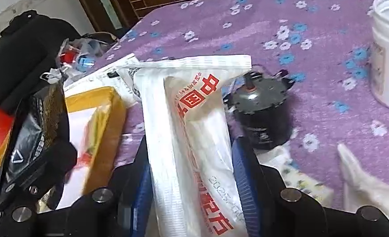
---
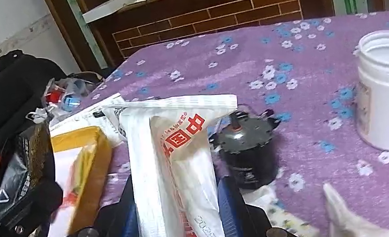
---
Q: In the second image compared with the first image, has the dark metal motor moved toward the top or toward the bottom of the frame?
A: toward the bottom
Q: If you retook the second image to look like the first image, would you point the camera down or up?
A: down
